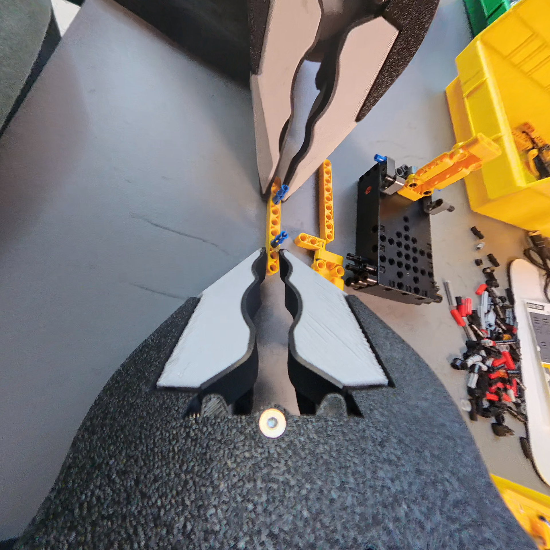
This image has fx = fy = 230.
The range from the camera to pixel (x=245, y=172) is 16.5 centimetres.
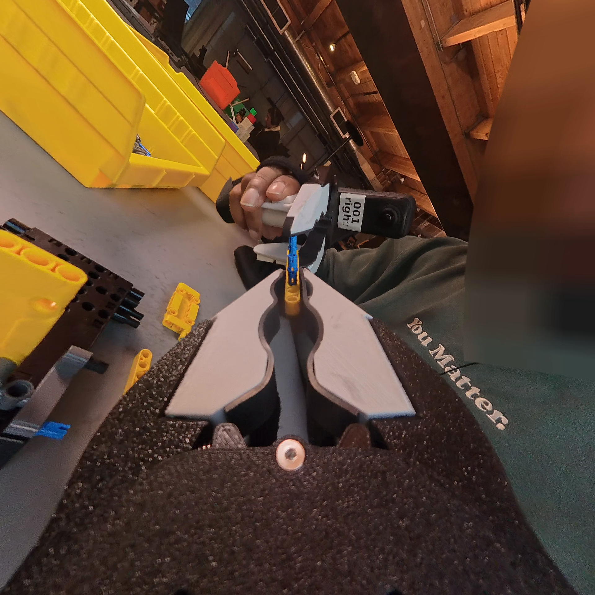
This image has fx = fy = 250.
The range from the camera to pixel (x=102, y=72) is 18.6 centimetres.
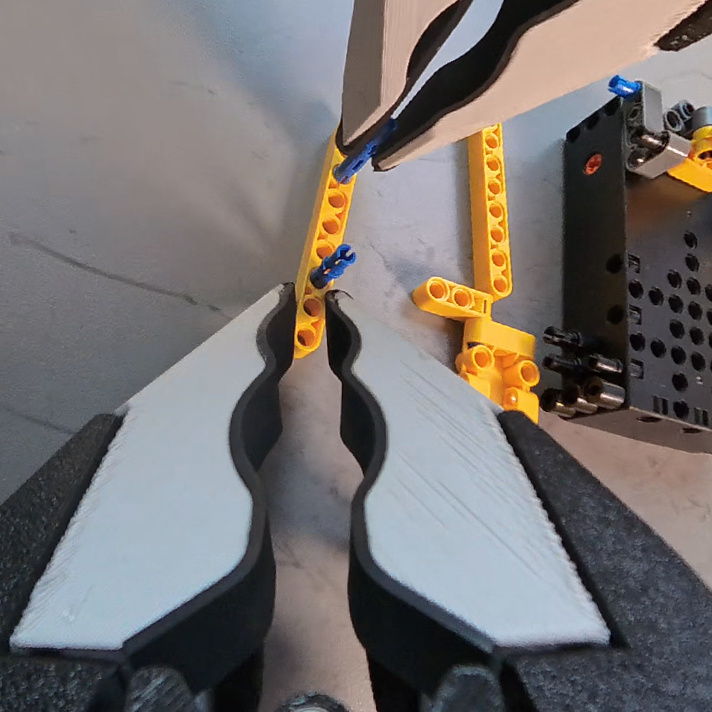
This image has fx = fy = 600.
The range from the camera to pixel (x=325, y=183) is 16.2 centimetres.
